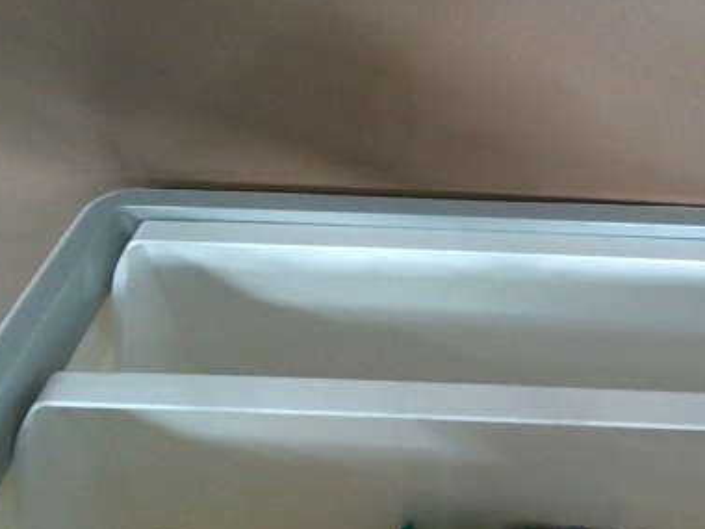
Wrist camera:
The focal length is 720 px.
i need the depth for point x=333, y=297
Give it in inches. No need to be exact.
10 inches

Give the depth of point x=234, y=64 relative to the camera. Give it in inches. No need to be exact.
9 inches

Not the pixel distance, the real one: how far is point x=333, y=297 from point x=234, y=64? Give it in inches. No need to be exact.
3 inches

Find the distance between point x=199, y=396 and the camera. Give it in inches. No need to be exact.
8 inches

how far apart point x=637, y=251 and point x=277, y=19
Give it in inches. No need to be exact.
5 inches

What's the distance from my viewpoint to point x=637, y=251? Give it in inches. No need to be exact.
9 inches

